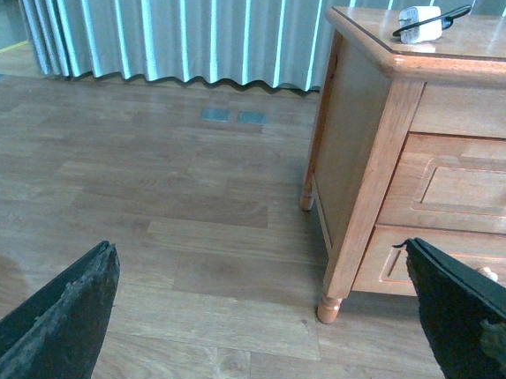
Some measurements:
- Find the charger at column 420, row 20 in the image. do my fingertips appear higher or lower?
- lower
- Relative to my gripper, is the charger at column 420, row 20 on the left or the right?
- right
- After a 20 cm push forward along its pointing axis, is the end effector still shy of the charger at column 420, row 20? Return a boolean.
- true
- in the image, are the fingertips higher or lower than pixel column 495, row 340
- higher
